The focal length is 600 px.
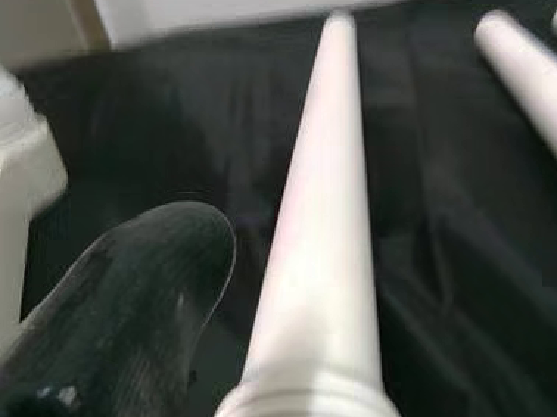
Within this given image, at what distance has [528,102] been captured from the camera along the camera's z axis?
269 millimetres

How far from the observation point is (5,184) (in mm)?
310

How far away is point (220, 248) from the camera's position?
0.316 feet

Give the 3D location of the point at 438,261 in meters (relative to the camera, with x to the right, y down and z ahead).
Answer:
(0.064, 0.021, 0.235)

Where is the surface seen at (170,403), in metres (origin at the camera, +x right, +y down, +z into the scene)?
(-0.013, 0.024, 0.078)

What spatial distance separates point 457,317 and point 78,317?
169 millimetres

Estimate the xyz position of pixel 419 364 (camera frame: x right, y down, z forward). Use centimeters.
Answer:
(4.8, 5.3, 20.3)

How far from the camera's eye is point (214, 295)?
0.093 meters

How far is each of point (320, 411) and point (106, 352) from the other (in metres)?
0.065

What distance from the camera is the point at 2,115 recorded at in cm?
32.0

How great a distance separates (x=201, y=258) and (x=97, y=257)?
15 mm

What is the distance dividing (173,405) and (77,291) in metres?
0.020

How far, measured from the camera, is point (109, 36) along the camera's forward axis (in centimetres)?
49.8

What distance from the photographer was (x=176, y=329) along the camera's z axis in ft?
0.255

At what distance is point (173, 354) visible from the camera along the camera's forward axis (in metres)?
0.077

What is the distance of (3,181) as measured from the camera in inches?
12.20
